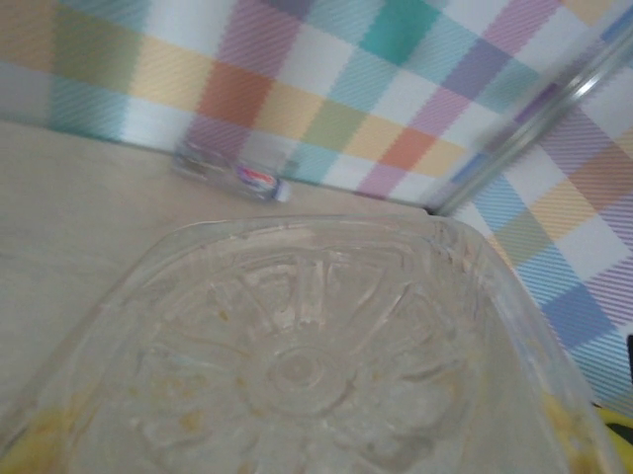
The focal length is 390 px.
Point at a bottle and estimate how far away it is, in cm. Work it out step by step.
Location: (249, 178)
Edges: (174, 155), (289, 188)
Size in the image = √((289 - 174)² + (188 - 155)²) = 120 px
Real size ≈ 17.9 cm
Distance from the camera = focal length · real size / size in the image = 390 · 17.9 / 120 = 58.2 cm
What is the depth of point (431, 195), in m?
0.88
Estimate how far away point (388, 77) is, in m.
0.59
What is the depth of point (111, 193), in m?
0.50
